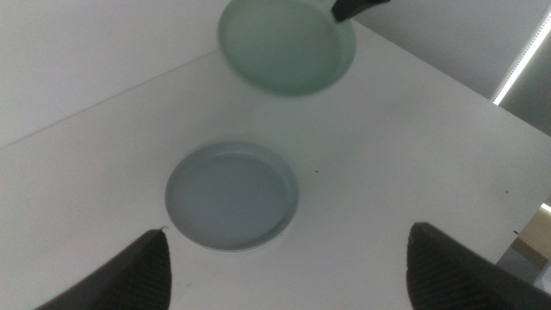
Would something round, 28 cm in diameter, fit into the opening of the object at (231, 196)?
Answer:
Nope.
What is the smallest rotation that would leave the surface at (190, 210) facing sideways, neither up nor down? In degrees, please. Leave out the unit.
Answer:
87
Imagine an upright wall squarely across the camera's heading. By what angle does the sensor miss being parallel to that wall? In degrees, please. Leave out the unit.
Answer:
51
